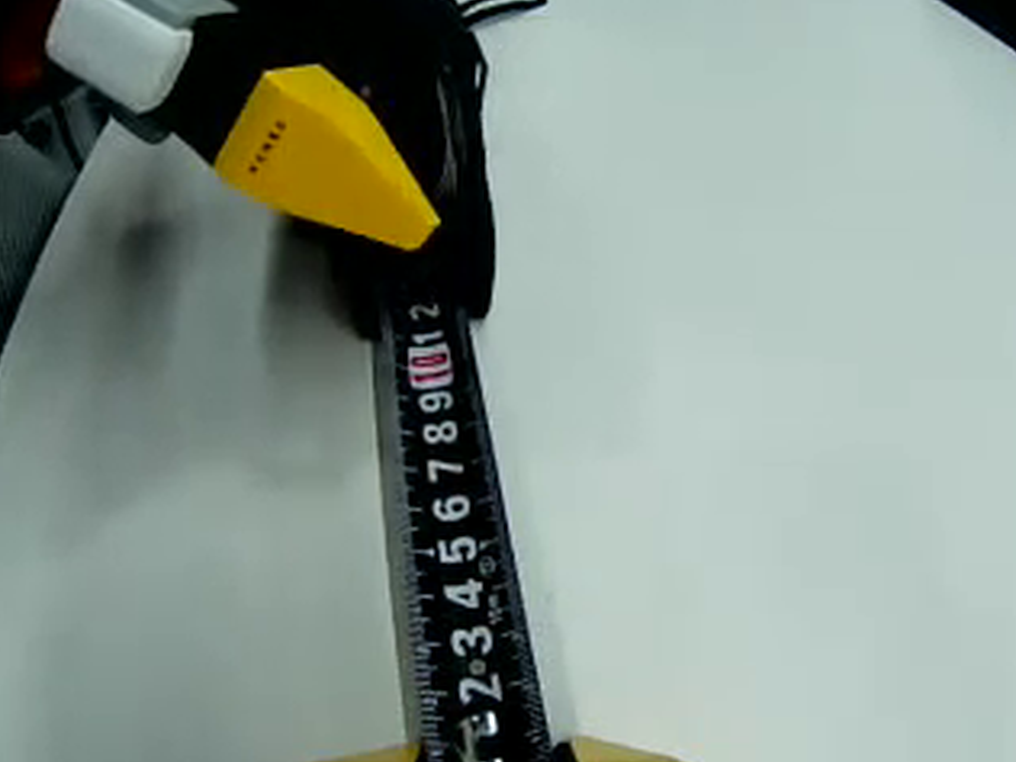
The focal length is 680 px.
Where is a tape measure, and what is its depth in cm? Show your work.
Location: (464, 635)
Opposite edges: (394, 561), (508, 539)
Apparent size = sqrt((508 - 394)**2 + (561 - 539)**2) = 116 px
Physical size ~ 2.3 cm
Distance = focal length * physical size / apparent size = 680 * 2.3 / 116 = 13.5 cm
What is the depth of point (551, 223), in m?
0.213
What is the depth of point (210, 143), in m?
0.131
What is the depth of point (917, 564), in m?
0.138
